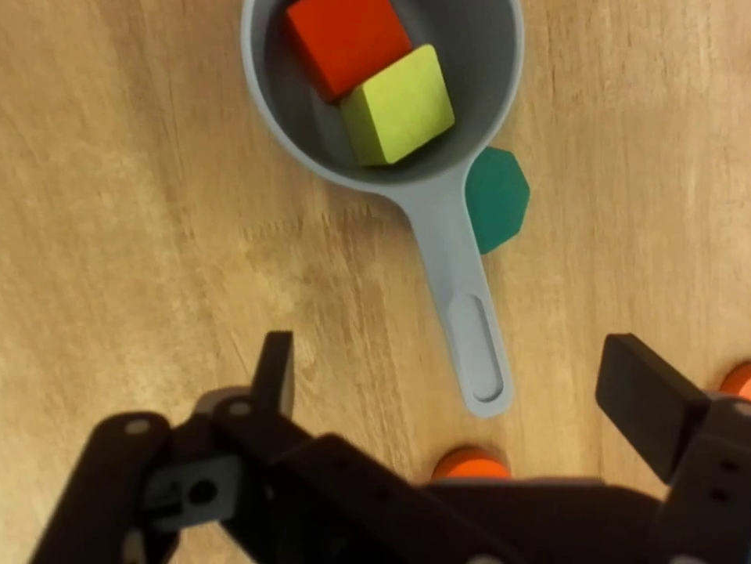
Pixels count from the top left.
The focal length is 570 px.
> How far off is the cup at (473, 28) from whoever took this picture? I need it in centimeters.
roughly 20 cm
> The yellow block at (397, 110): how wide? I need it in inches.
roughly 1 in
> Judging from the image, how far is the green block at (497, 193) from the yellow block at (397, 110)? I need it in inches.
roughly 2 in
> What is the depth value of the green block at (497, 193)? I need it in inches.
roughly 8 in
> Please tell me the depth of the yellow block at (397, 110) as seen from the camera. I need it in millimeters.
roughly 192 mm
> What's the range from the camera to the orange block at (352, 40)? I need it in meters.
roughly 0.19 m
